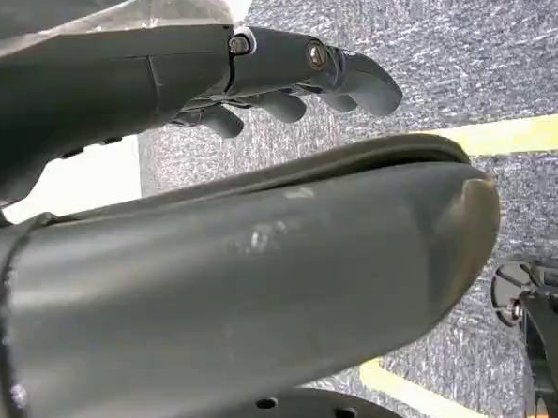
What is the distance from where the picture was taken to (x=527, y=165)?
1.925ft

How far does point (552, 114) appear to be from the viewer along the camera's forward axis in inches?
21.92

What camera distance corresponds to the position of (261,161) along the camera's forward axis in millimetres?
1106

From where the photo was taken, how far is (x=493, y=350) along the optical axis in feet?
2.088

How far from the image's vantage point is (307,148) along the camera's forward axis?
0.959 meters

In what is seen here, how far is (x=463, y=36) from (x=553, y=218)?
323 millimetres

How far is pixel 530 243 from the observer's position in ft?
1.925

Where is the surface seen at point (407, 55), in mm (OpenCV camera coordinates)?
(237, -283, 736)

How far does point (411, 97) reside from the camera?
73.5cm

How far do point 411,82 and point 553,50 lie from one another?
23.1cm

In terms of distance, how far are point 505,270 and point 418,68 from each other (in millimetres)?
377

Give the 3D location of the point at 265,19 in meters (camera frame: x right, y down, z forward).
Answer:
(-0.035, -0.511, 1.074)

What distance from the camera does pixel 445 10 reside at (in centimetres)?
67.2

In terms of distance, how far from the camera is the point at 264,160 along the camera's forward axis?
3.574 feet

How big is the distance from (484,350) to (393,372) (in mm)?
200

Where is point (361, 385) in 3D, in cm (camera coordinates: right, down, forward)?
(17.6, 37.7, 85.5)

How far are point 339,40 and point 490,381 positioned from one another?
715mm
